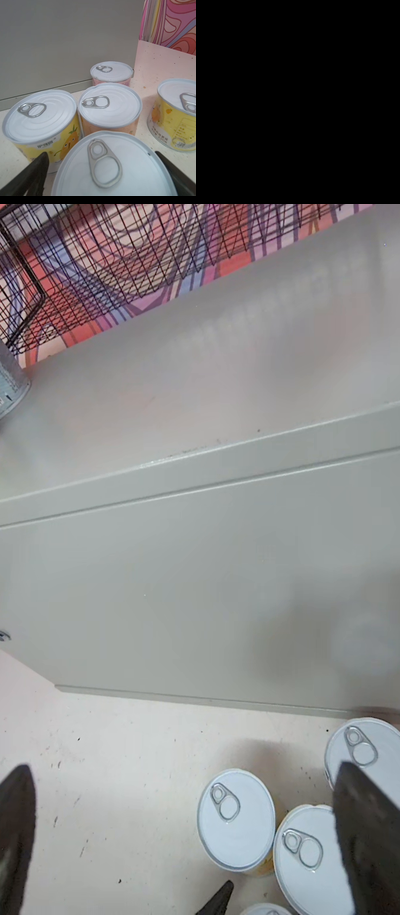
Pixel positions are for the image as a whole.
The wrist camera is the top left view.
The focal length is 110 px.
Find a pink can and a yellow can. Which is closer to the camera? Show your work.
Pink can: pixel (111, 72), depth ≈ 19.3 cm
Yellow can: pixel (40, 115), depth ≈ 11.9 cm
Comparison: 11.9 < 19.3
Answer: yellow can
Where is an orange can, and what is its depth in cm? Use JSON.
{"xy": [109, 105], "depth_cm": 12.9}
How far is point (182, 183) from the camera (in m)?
0.062
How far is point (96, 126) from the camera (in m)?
0.107
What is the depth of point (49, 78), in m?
0.217
